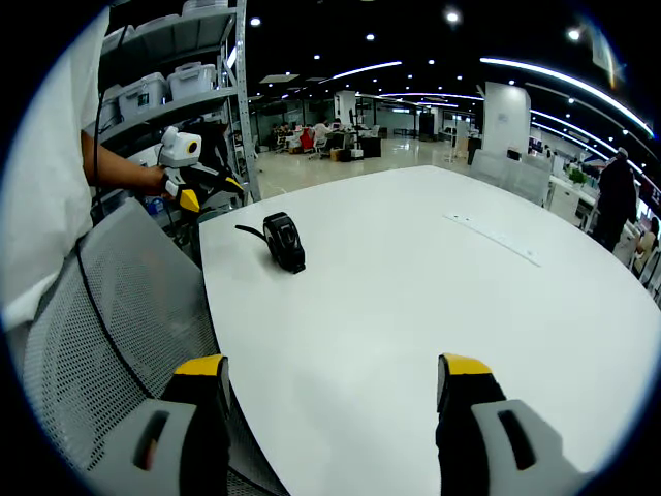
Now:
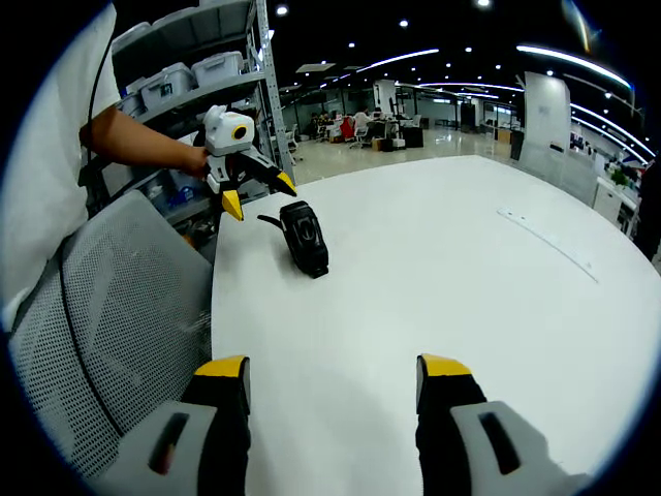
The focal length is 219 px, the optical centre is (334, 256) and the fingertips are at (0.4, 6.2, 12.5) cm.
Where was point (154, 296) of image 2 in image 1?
[155, 296]
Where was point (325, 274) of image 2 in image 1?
[303, 270]
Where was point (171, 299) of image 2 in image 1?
[171, 299]
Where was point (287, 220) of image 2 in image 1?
[271, 228]
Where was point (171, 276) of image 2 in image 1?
[168, 279]
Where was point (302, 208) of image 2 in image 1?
[283, 217]
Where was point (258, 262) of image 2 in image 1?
[242, 265]
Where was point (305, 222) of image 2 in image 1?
[287, 228]
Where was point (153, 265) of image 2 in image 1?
[151, 269]
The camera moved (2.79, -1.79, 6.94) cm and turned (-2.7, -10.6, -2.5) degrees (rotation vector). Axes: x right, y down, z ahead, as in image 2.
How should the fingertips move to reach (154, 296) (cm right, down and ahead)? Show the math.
Match in image 1: (155, 296)
Lens distortion: too large to triangulate
Estimated depth ≈ 19.6 cm
Right of the camera ≈ -21.9 cm
Down from the camera ≈ 4.8 cm
Offset = (right, down, depth) - fingertips = (-21.9, 4.8, 19.6) - (0.4, 6.2, 12.5) = (-22.3, -1.4, 7.1) cm
Between the fingers? no
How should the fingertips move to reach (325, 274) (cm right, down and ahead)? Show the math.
Match in image 1: (303, 270)
Lens distortion: small
Without the rotation = (303, 270) rotated by (2.7, 10.6, 2.5) degrees = (343, 259)
Disparity in x = 343 - 325 = 18 px
Pixels from centre = 343 - 334 = 9 px
Depth = (focal length × move right - pixels from centre × move ahead) / disparity = (219 × 2.79 - 9 × 6.94) / 18 = (611.01 - 62.46) / 18 = 548.55 / 18 = 30.5 cm
Right of the camera = (x - centre x) × depth / focal length = (325 - 334) × 30.5 / 219 = -1.3 cm
Down from the camera = (y - centre y) × depth / focal length = (274 - 256) × 30.5 / 219 = 2.5 cm
Offset = (right, down, depth) - fingertips = (-1.3, 2.5, 30.5) - (0.4, 6.2, 12.5) = (-1.7, -3.7, 18.0) cm
Between the fingers? no
